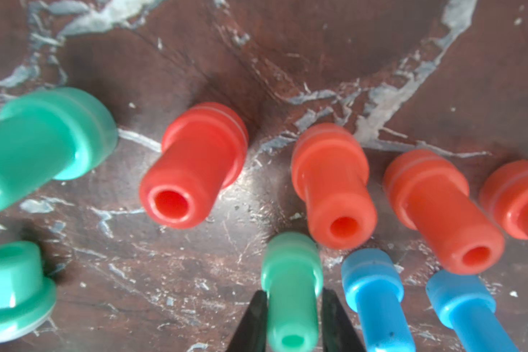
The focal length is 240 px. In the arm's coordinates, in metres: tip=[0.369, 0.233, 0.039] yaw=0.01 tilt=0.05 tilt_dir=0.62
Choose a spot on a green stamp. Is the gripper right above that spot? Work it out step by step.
Green stamp: at (292, 299)
Going straight down, the gripper lands at: (295, 302)
Error right in the picture: about -0.001 m
Error up in the picture: about 0.009 m
Picture right, in the arm's axes = (cos(yaw), sin(yaw)) = (cos(0.01), sin(0.01)) = (1.000, 0.010)
Picture up, in the arm's axes = (-sin(yaw), cos(yaw)) = (-0.010, 1.000)
Move = error right * picture right + error up * picture up = -0.001 * (1.000, 0.010) + 0.009 * (-0.010, 1.000) = (-0.001, 0.009) m
Goal = tip + move = (0.369, 0.233) + (-0.001, 0.009) = (0.368, 0.242) m
Distance to move = sqrt((-0.001)^2 + 0.009^2) = 0.009 m
Lined up (within 0.02 m)? 0.009 < 0.02, so yes
